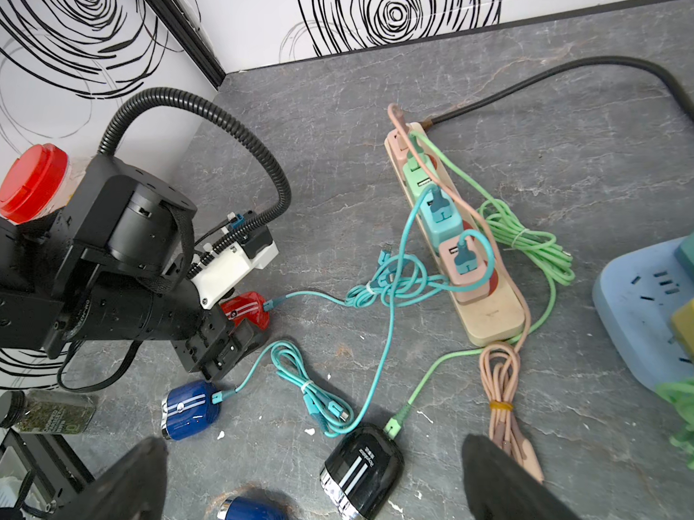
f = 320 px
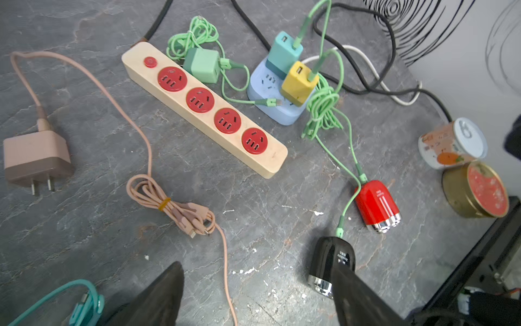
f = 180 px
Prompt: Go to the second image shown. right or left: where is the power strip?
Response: Left

